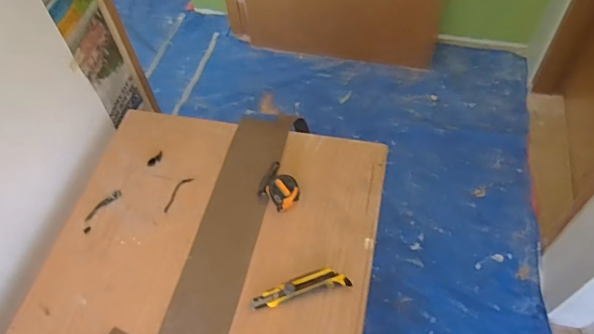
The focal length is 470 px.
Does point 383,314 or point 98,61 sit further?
point 383,314

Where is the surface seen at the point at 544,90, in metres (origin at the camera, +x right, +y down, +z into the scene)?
(0.997, -0.309, 1.879)

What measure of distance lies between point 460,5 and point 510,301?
1432 millimetres

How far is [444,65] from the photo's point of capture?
6.629ft

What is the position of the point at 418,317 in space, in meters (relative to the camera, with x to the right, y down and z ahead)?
(0.363, 0.452, 1.401)

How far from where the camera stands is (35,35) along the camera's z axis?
0.867m

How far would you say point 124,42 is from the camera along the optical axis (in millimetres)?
1166

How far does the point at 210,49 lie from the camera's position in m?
2.144

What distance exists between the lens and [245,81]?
6.570 feet

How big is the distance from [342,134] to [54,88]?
3.676 ft

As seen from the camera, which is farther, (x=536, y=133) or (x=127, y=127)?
(x=536, y=133)

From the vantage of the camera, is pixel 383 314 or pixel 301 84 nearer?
pixel 383 314

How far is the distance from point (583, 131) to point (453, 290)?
89.9cm

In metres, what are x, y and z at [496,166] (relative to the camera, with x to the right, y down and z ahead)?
(0.739, -0.001, 1.730)

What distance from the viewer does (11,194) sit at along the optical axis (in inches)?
34.15

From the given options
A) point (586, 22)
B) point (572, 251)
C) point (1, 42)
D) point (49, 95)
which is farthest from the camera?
point (586, 22)

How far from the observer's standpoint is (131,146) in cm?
102.1

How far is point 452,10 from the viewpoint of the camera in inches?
89.02

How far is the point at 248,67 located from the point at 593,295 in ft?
4.962

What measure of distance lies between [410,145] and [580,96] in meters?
0.728

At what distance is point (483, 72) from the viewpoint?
78.64 inches

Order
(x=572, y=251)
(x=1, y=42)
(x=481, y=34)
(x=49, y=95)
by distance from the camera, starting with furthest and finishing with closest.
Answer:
(x=481, y=34), (x=572, y=251), (x=49, y=95), (x=1, y=42)

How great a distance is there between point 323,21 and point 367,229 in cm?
136.4
